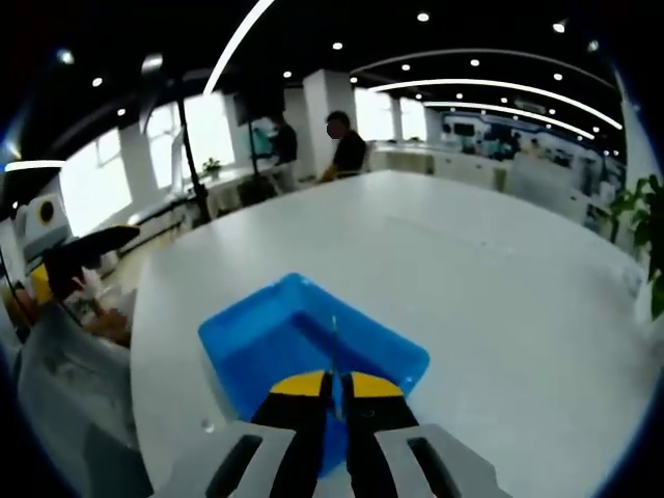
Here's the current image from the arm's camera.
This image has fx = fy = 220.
Q: Please determine whether pixel (461, 100) is closer to the camera than the container located at (281, 336).
A: No
Q: Which is farther out, pixel (365, 129) or pixel (399, 206)? Tell me briefly.
A: Looks like pixel (365, 129).
Q: Depth to pixel (480, 376), please. Tell me briefly.
A: Close to 0.15 metres.
Q: If you stretched a string from the container located at (281, 336) straight to pixel (480, 376), how long would it be? Tell me briefly.
A: roughly 0.21 metres
Q: I'd like to know the distance between pixel (399, 206) and pixel (365, 129). Tell me briefly.
A: Estimated: 4.76 metres.
Q: closest to cam between pixel (171, 122) and pixel (471, 114)? Tell me briefly.
A: Pixel (171, 122) is closer to the camera.
Q: How far is pixel (188, 342) from me, looking through this camera? Tell me briefly.
A: About 0.22 metres from the camera.
Q: How much distance lies between pixel (461, 100) and pixel (171, 122), point to point? Tell me briefly.
A: I get 6.41 metres.
